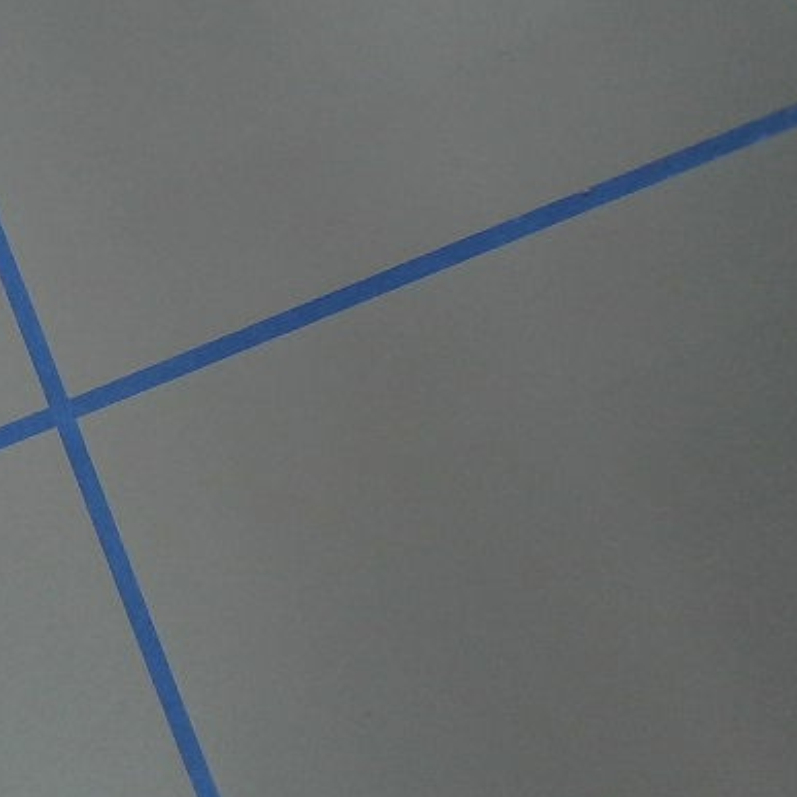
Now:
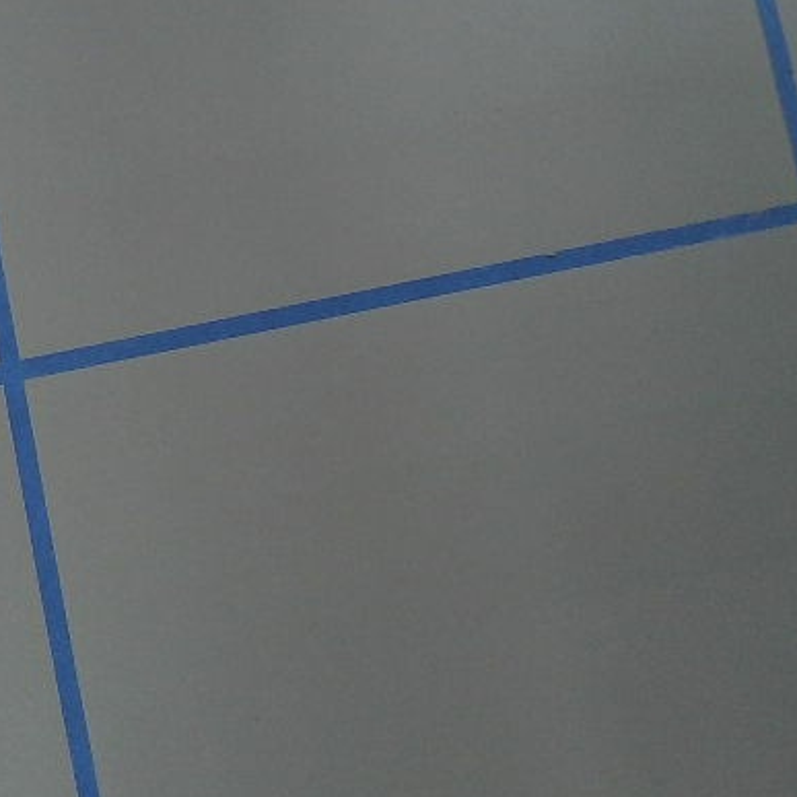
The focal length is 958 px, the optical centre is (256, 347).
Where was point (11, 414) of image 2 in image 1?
[70, 455]
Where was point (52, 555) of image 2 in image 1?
[136, 586]
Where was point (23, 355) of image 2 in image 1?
[71, 394]
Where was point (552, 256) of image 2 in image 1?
[587, 192]
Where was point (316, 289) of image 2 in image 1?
[349, 273]
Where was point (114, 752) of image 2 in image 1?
[233, 772]
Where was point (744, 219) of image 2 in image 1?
[784, 114]
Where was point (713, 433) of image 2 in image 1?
[791, 344]
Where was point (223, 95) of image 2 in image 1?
[220, 96]
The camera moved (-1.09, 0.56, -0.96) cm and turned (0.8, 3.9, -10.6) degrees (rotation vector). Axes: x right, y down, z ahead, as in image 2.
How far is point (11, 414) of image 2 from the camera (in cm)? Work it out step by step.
In image 1: (70, 455)
Lens distortion: small
Corrected for the turn = (70, 455) rotated by (-0.8, -3.9, 10.6) degrees = (-17, 428)
Parallax in x = -17 - 11 = -28 px
Pixels from centre = -17 - 256 = -273 px
Depth = (focal length * move right - pixels from centre * move ahead) / parallax = (958 * (-1.09) - (-273) * (-0.96)) / (-28) = (-1044.22 - 262.08) / (-28) = -1306.3 / (-28) = 46.7 cm
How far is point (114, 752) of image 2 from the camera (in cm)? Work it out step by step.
In image 1: (233, 772)
Lens distortion: small
Corrected for the turn = (233, 772) rotated by (-0.8, -3.9, 10.6) degrees = (87, 773)
Parallax in x = 87 - 114 = -27 px
Pixels from centre = 87 - 256 = -169 px
Depth = (focal length * move right - pixels from centre * move ahead) / parallax = (958 * (-1.09) - (-169) * (-0.96)) / (-27) = (-1044.22 - 162.24) / (-27) = -1206.46 / (-27) = 44.7 cm
